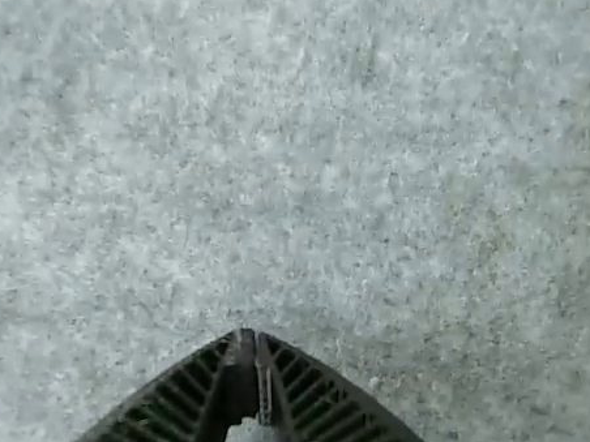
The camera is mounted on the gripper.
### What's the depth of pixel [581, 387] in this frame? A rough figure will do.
roughly 13cm

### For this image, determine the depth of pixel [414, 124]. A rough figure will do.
roughly 14cm

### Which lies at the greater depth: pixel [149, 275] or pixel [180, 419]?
pixel [149, 275]

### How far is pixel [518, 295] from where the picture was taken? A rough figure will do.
roughly 14cm

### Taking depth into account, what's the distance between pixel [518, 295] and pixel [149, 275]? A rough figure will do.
roughly 9cm

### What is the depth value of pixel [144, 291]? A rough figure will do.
roughly 14cm

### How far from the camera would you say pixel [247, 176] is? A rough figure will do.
roughly 14cm

